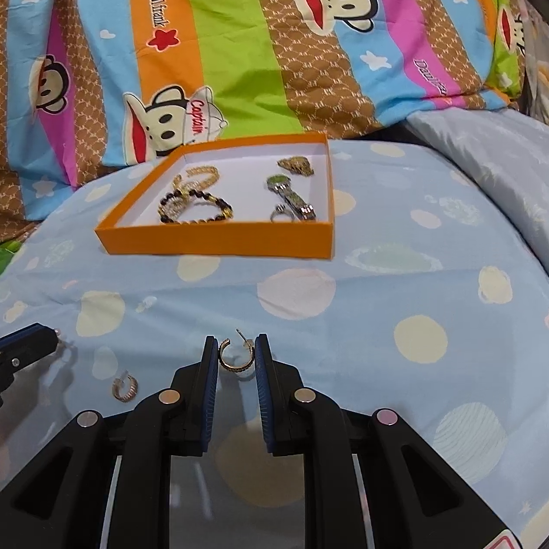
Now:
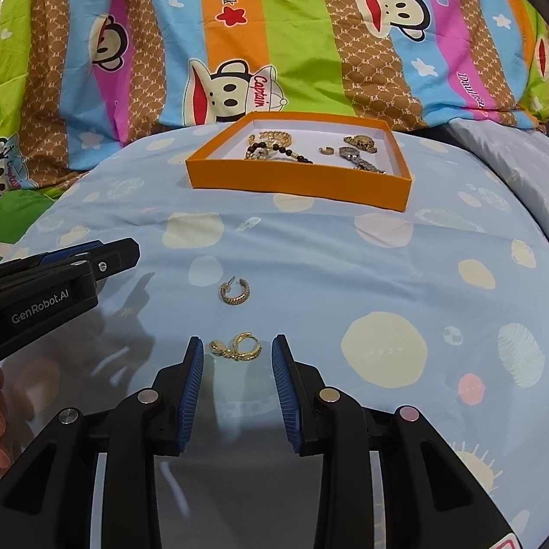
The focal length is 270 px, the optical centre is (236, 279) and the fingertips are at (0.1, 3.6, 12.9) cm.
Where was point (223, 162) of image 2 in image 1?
[128, 229]
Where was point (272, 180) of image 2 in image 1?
[178, 243]
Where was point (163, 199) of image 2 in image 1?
[86, 268]
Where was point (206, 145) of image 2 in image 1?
[119, 206]
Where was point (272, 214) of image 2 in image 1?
[168, 291]
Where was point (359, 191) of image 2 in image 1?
[271, 244]
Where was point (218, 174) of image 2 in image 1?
[127, 241]
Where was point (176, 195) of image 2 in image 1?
[97, 263]
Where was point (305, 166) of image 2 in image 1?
[207, 225]
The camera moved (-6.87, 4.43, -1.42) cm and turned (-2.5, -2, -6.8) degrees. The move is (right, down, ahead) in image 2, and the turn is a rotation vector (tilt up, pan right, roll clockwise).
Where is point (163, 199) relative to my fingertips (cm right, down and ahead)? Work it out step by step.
Same point in image 1: (86, 268)
Lens distortion: too large to triangulate
Depth: about 26.1 cm
Right of the camera: about -7.5 cm
Down from the camera: about -8.2 cm
Offset = (right, down, depth) - fingertips = (-7.5, -8.2, 26.1) - (0.1, 3.6, 12.9) = (-7.6, -11.8, 13.2) cm
Between the fingers? no
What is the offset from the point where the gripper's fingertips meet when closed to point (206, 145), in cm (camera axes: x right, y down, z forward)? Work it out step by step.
Same point in image 1: (119, 206)
Lens distortion: too large to triangulate
Depth: about 27.1 cm
Right of the camera: about -3.3 cm
Down from the camera: about -14.8 cm
Offset = (right, down, depth) - fingertips = (-3.3, -14.8, 27.1) - (0.1, 3.6, 12.9) = (-3.4, -18.4, 14.2) cm
Between the fingers? no
